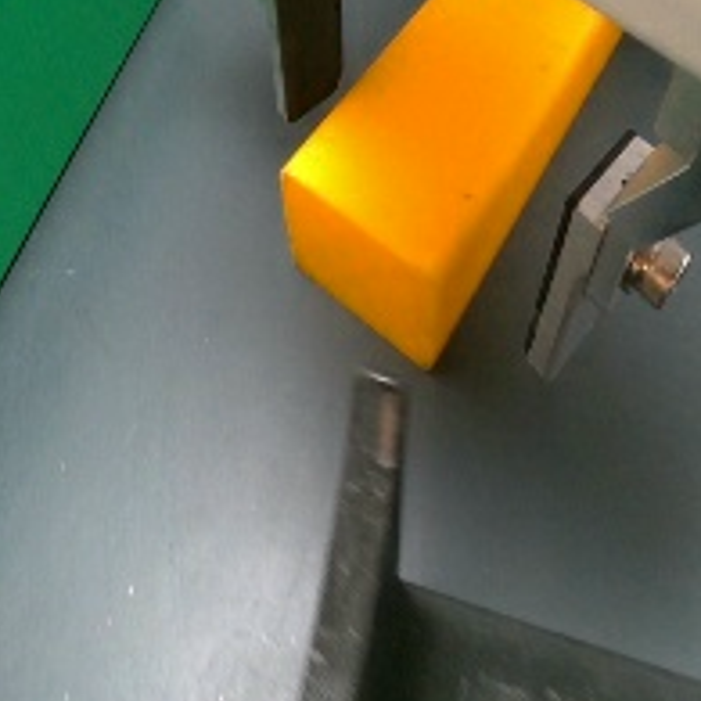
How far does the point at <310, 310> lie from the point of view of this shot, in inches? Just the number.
6.5
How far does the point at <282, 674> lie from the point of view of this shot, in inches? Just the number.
5.0
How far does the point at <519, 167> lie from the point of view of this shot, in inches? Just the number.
5.9
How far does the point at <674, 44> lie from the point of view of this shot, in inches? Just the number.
2.3
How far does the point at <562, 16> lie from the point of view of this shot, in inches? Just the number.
6.5
